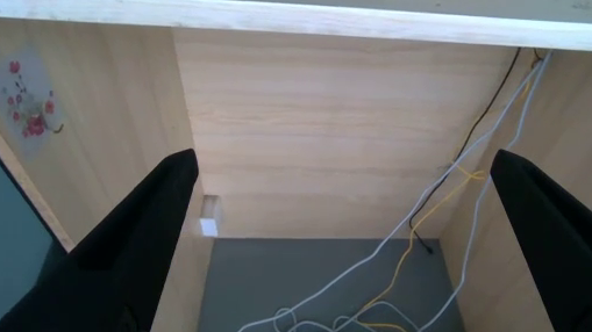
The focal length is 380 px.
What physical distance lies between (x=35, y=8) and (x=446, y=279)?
3.993 feet

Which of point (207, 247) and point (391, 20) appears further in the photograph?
point (207, 247)

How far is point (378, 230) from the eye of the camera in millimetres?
1246

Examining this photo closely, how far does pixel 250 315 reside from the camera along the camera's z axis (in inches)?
43.43

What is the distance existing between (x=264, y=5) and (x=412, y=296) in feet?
3.630

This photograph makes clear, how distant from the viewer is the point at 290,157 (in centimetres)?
101.4

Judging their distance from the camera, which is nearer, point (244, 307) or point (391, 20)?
point (391, 20)

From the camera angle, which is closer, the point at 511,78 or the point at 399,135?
the point at 511,78

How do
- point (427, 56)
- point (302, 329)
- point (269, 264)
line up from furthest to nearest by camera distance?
point (269, 264) > point (302, 329) > point (427, 56)

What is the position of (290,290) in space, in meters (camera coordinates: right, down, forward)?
(-0.014, 0.374, 1.149)

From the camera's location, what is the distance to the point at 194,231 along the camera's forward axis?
100.6cm

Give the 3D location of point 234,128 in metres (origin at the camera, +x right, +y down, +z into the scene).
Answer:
(-0.144, -0.089, 0.943)

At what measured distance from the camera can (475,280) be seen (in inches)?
41.06

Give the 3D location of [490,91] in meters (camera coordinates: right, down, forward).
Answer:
(0.451, -0.173, 0.875)

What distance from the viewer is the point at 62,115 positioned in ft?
1.318

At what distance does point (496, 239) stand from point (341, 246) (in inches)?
18.59

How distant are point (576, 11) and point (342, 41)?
1.905 ft

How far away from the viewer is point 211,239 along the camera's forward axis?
120.5 centimetres

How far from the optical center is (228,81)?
0.855 metres

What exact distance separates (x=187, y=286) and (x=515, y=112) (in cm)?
88.2

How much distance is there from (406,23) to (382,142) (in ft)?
2.569

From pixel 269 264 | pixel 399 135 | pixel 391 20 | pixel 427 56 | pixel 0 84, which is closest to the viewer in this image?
pixel 391 20

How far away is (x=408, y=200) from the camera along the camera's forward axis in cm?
114.3
